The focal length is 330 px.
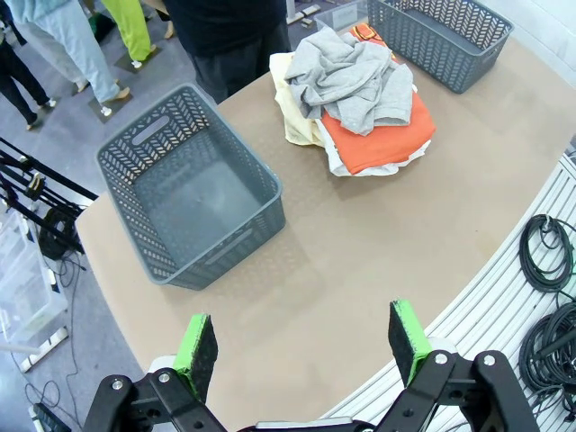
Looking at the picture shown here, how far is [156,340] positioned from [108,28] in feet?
10.533

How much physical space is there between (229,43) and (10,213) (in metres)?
2.099

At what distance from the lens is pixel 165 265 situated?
49.5 cm

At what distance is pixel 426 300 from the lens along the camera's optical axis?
1.544 ft

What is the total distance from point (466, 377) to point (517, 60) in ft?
2.935

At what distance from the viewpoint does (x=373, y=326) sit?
1.541 ft

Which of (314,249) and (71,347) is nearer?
(314,249)

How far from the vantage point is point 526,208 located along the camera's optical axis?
1.619ft

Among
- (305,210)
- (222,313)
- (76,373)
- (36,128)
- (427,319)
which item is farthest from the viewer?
(36,128)

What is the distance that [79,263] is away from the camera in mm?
1569

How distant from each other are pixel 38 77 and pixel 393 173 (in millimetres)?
3726

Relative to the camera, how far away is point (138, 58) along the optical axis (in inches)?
82.77

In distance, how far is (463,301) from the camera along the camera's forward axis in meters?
0.585

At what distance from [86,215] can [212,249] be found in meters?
0.393

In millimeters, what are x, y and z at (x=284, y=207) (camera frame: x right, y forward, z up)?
(-2, 562, 16)

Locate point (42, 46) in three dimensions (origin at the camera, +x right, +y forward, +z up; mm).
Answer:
(-1813, 1685, 1272)

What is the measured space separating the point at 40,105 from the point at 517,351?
339.0cm

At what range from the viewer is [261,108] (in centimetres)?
65.1

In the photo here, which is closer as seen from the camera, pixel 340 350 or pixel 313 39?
pixel 340 350

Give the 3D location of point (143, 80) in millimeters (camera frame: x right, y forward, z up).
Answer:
(-1031, 2062, 987)

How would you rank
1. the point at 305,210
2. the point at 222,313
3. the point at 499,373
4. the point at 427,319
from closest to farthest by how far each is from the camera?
the point at 499,373
the point at 427,319
the point at 222,313
the point at 305,210

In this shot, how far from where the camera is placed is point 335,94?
47.3 centimetres

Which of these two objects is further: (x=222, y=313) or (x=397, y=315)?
(x=222, y=313)
